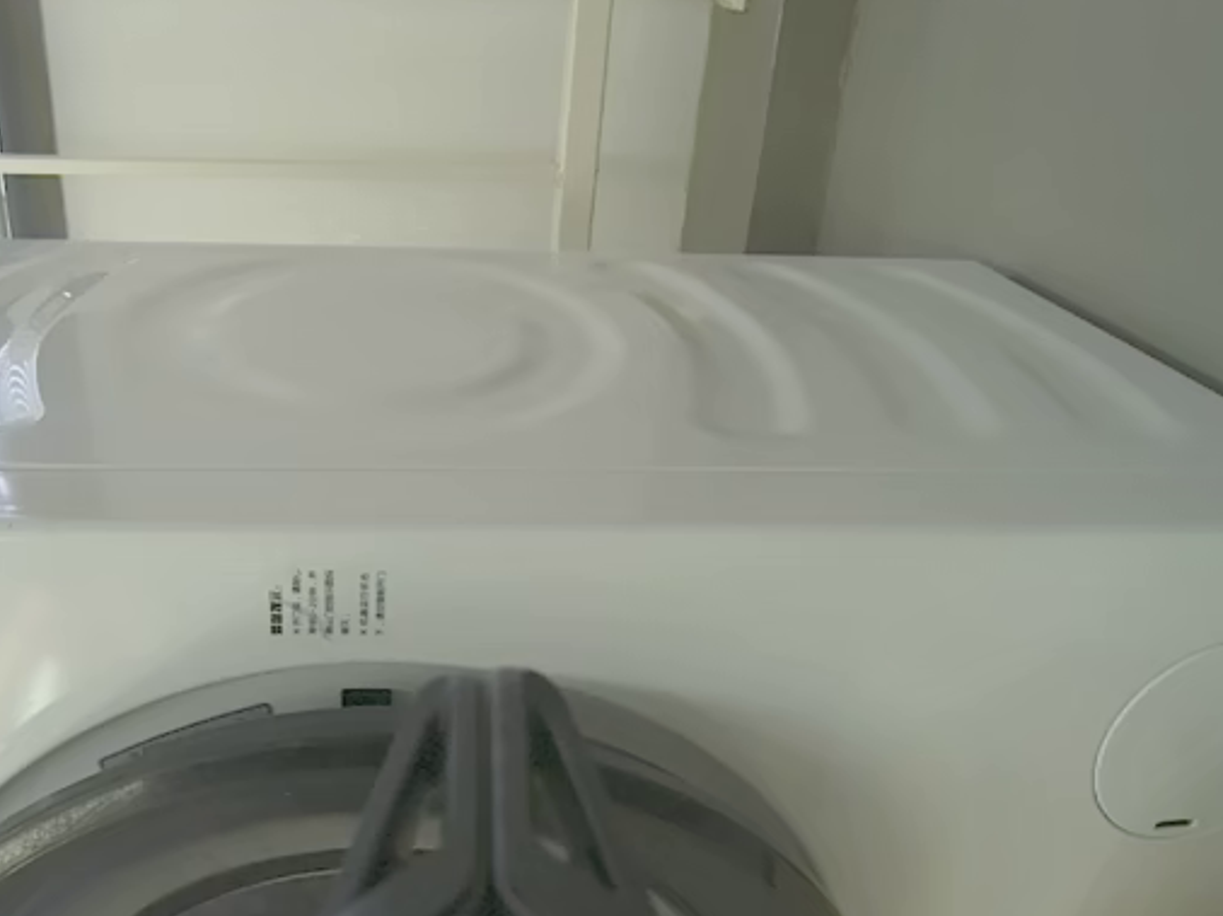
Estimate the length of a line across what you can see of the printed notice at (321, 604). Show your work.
Actual size: about 4.4 cm
Edges: (267, 604), (387, 604)
Size in the image = 387 - 267 = 120 px
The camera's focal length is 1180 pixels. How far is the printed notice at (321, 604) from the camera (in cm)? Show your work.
Depth = focal length * actual size / size in the image = 1180 * 4.4 / 120 = 43.3 cm
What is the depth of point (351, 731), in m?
0.420
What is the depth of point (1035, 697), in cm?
46.2
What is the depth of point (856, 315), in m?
0.597
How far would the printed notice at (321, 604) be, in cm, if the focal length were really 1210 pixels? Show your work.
Depth = focal length * actual size / size in the image = 1210 * 4.4 / 120 = 44.4 cm
